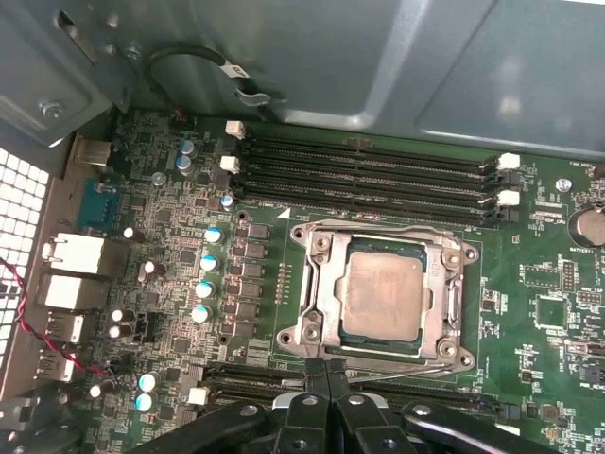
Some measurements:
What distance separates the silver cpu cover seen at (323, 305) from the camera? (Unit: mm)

approximately 191 millimeters

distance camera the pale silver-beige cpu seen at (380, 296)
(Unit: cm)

approximately 19.1 centimeters

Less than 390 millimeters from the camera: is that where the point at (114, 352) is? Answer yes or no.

yes

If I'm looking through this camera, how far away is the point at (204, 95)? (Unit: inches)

approximately 7.8 inches

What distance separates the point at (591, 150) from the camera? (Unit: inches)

approximately 8.2 inches

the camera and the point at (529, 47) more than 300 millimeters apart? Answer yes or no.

no

